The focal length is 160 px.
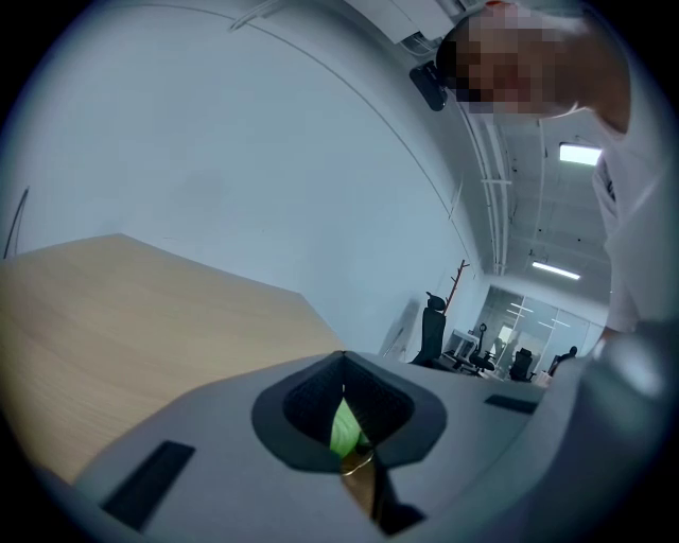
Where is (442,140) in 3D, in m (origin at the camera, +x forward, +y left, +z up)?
(1.318, -1.161, 1.477)

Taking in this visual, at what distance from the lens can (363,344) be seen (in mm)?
1392

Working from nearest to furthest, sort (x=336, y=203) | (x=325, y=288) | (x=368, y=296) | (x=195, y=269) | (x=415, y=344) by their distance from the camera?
(x=195, y=269) → (x=336, y=203) → (x=325, y=288) → (x=368, y=296) → (x=415, y=344)

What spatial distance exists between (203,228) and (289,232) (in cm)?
41.9

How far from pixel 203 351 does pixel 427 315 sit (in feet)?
5.179

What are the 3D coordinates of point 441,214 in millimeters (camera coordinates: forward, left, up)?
(1575, -1150, 639)

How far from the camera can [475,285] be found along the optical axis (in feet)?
10.940

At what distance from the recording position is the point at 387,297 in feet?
4.572

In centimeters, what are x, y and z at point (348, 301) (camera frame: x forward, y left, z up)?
(115.3, -6.3, -22.3)

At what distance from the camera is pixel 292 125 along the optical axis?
0.647 metres

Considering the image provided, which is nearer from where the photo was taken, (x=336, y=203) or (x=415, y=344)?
(x=336, y=203)

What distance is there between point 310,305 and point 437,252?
1.650m

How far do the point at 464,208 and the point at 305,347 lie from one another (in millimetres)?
2661

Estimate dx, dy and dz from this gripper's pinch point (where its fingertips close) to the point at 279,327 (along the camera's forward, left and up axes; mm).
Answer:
(341, 189, -115)

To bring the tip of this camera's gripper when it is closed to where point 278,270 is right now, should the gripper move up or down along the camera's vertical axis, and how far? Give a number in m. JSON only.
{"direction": "up", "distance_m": 0.055}

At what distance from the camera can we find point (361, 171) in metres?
0.928

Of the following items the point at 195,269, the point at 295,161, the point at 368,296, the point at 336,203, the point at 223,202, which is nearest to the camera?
the point at 195,269

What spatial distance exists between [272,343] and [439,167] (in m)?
2.054

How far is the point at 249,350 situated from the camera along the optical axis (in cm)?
29.3

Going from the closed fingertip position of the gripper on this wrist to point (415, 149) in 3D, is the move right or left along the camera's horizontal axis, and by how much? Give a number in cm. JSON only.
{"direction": "right", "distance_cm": 65.2}

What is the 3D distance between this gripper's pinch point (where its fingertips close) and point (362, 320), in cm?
124.8

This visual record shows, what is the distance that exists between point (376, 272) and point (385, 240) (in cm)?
25.8

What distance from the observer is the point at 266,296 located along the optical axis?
64.2 cm

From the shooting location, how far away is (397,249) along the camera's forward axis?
1.297 m

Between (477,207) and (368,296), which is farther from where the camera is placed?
(477,207)

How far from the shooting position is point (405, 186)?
45.98 inches

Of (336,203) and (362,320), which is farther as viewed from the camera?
(362,320)
